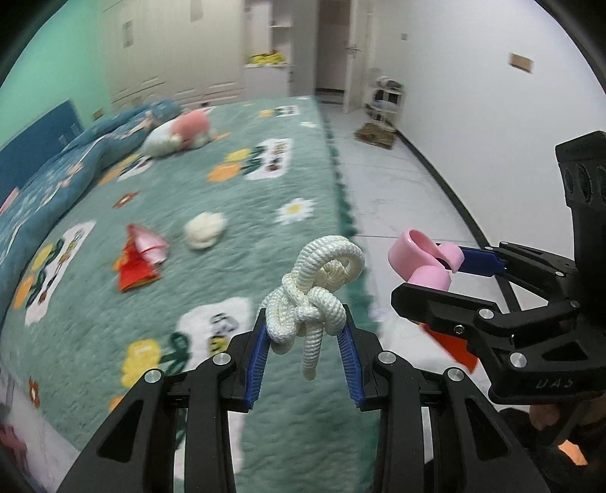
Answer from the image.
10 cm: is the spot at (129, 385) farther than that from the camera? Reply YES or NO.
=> YES.
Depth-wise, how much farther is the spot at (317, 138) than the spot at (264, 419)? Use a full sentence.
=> The camera's distance to the spot at (317, 138) is greater than its distance to the spot at (264, 419) by 48.1 cm.
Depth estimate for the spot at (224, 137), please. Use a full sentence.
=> The camera's distance to the spot at (224, 137) comes out to 70.0 cm.
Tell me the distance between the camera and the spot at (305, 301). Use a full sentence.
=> From the viewpoint of this photo, the spot at (305, 301) is 10.1 cm away.
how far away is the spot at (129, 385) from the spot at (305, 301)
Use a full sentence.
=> A string stretched from the spot at (305, 301) to the spot at (129, 385) would measure 29.3 cm.
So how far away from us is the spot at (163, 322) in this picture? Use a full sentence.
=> Relative to the camera, the spot at (163, 322) sits at a depth of 27.5 cm.
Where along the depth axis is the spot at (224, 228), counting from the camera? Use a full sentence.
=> From the viewpoint of this photo, the spot at (224, 228) is 38.3 cm away.
